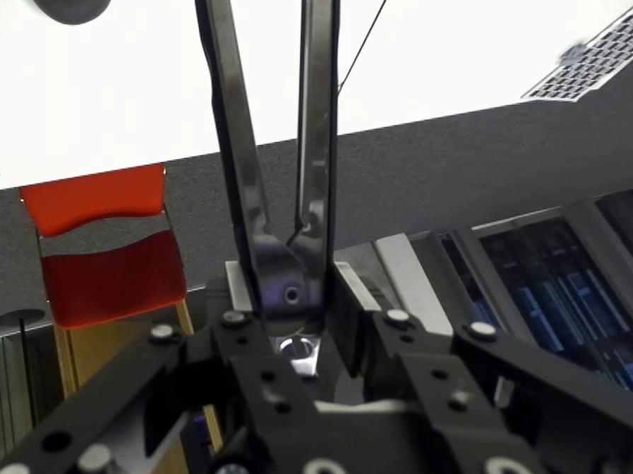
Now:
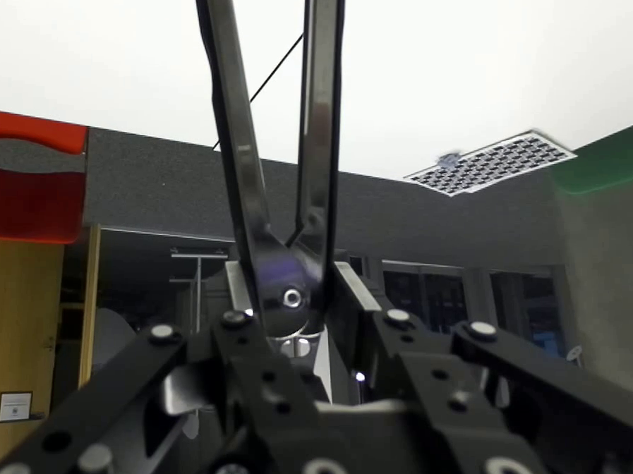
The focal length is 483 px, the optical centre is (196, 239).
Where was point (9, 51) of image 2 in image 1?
[112, 97]
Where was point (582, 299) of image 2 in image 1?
out of view
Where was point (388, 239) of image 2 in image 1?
[472, 203]
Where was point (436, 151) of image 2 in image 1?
[556, 49]
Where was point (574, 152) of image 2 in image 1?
out of view
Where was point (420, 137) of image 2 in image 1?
[538, 38]
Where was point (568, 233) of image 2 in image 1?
out of view
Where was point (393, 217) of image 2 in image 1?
[472, 177]
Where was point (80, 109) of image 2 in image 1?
[182, 139]
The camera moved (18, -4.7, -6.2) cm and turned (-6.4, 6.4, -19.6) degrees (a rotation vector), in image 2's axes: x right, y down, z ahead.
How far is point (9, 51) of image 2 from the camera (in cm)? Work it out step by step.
Match in image 1: (112, 97)
Lens distortion: small
Corrected for the turn = (112, 97) rotated by (6.4, -6.4, 19.6) degrees = (117, 2)
Disparity in x = 117 − 9 = 108 px
Pixels from centre = 117 − 196 = -79 px
Depth = (focal length × move right − pixels from centre × move ahead) ÷ disparity = (483 × 18 − (-79) × (-6.2)) ÷ 108 = (8694 − 489.8) ÷ 108 = 8204.2 ÷ 108 = 76.0 cm
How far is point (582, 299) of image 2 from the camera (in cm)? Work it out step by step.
Match in image 1: out of view, so can't triangulate
Depth ≈ 169.0 cm
